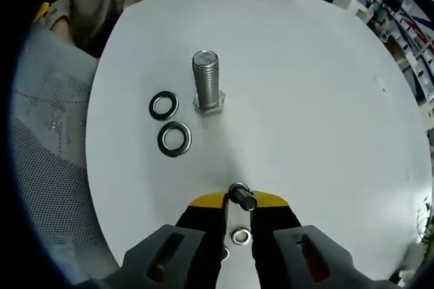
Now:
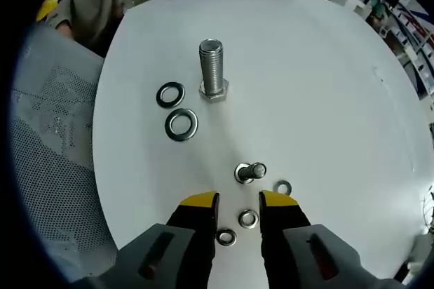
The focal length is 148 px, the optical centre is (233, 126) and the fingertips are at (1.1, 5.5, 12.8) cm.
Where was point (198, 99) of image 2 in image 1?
[193, 111]
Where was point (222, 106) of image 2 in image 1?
[218, 119]
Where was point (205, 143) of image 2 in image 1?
[198, 159]
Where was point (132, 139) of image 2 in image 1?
[125, 151]
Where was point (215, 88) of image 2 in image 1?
[210, 102]
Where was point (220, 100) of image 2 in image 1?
[215, 113]
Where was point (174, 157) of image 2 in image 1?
[167, 172]
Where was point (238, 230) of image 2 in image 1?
[230, 246]
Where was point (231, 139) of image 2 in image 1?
[227, 154]
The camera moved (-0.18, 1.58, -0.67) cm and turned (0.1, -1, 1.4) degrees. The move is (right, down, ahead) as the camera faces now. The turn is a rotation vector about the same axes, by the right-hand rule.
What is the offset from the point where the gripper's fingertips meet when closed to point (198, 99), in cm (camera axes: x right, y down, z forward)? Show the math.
In image 1: (193, 111)
Lens distortion: too large to triangulate
Depth by eye ≈ 15.9 cm
Right of the camera = (x − centre x) × depth ÷ focal length = (198 − 233) × 15.9 ÷ 148 = -3.8 cm
Down from the camera = (y − centre y) × depth ÷ focal length = (99 − 126) × 15.9 ÷ 148 = -2.9 cm
From the fingertips = (right, down, depth) − fingertips = (-3.8, -2.9, 15.9) − (1.1, 5.5, 12.8) = (-4.9, -8.4, 3.1) cm
Between the fingers? no
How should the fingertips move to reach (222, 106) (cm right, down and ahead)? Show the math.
In image 1: (218, 119)
Lens distortion: small
Corrected for the turn = (218, 119) rotated by (-0.1, 1, -1.4) degrees = (220, 120)
Parallax in y = 120 − 106 = 14 px
Pixels from centre = 120 − 126 = -6 px
Depth = (focal length × move down − pixels from centre × move ahead) ÷ parallax = (148 × 1.58 − (-6) × (-0.67)) ÷ 14 = (233.84 − 4.02) ÷ 14 = 229.82 ÷ 14 = 16.4 cm
Right of the camera = (x − centre x) × depth ÷ focal length = (222 − 233) × 16.4 ÷ 148 = -1.2 cm
Down from the camera = (y − centre y) × depth ÷ focal length = (106 − 126) × 16.4 ÷ 148 = -2.2 cm
From the fingertips = (right, down, depth) − fingertips = (-1.2, -2.2, 16.4) − (1.1, 5.5, 12.8) = (-2.3, -7.7, 3.6) cm
Between the fingers? no
